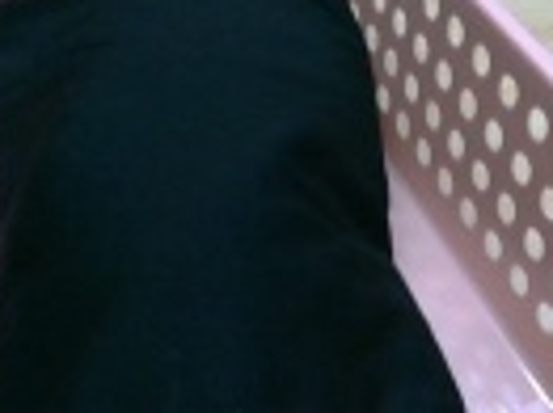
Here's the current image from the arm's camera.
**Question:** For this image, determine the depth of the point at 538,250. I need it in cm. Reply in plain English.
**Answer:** Around 25.8 centimeters.

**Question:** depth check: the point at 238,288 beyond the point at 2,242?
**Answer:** nope

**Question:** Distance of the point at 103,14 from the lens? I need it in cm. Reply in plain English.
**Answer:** About 31.2 centimeters.

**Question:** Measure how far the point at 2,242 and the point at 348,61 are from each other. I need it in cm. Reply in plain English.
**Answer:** My estimate is 12.8 centimeters.

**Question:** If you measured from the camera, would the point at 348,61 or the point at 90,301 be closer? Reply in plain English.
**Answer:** The point at 90,301 sits closer.

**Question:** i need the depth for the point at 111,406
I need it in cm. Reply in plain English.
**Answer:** It's about 20.0 centimeters away.

